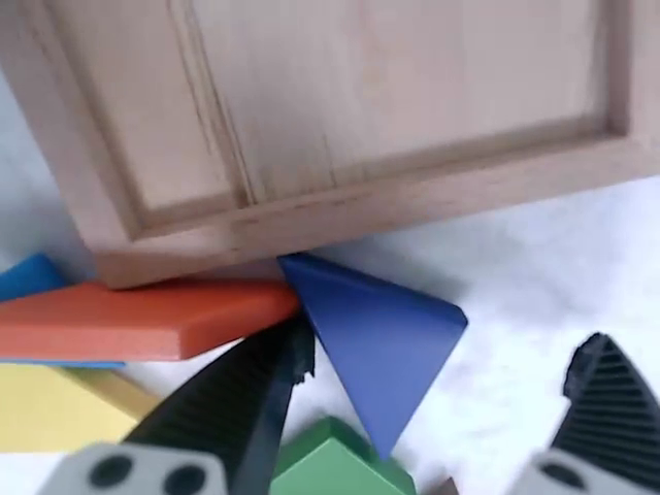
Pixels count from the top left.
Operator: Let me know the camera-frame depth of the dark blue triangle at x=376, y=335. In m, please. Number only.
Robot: 0.116
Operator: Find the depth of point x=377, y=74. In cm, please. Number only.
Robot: 9.3
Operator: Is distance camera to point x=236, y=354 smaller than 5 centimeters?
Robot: no
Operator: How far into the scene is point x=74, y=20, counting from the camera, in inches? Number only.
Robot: 3.4
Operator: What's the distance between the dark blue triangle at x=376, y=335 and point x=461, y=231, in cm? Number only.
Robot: 3.3
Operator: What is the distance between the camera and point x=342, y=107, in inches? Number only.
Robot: 3.8
